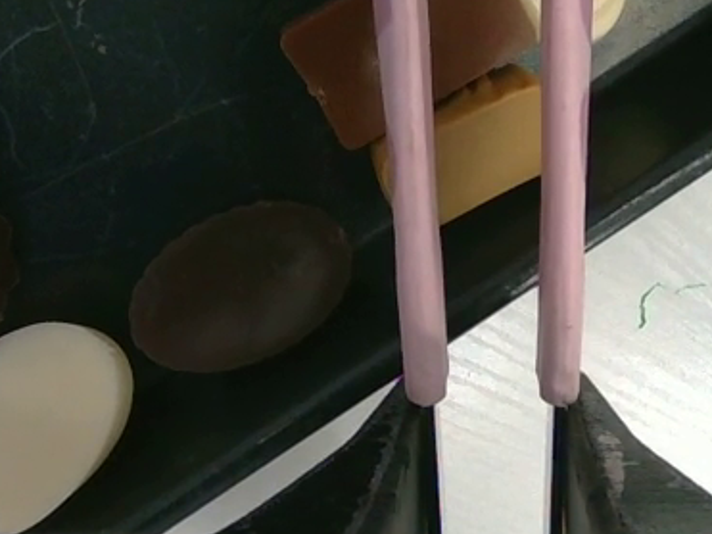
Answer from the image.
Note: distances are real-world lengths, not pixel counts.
Point (235, 340) and point (707, 218) are 10.3 centimetres apart.
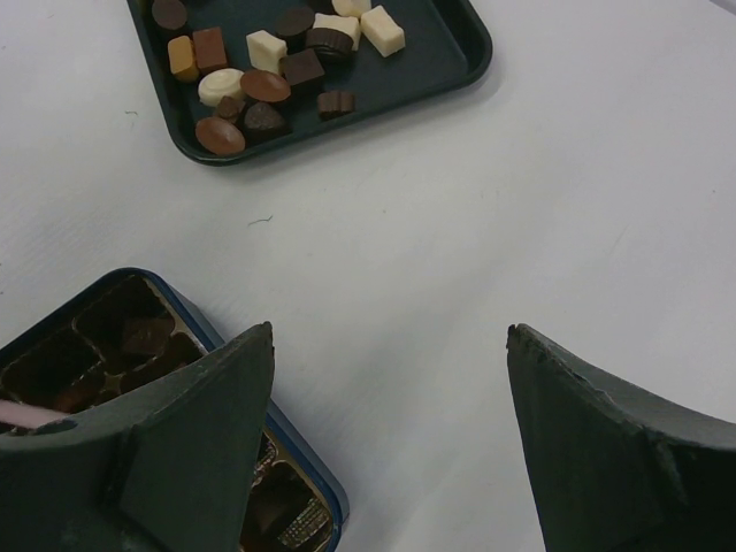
Point (418, 336) and point (98, 483) are 25.8 centimetres apart.
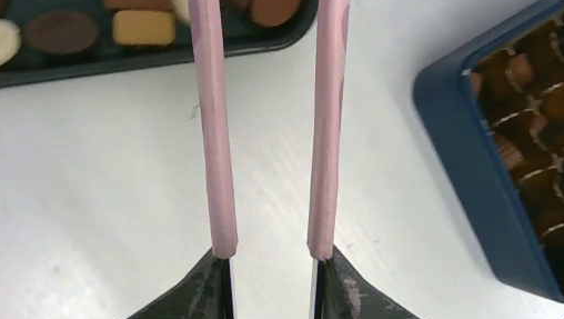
Point (453, 49) and point (511, 162) are 9.1 centimetres apart.
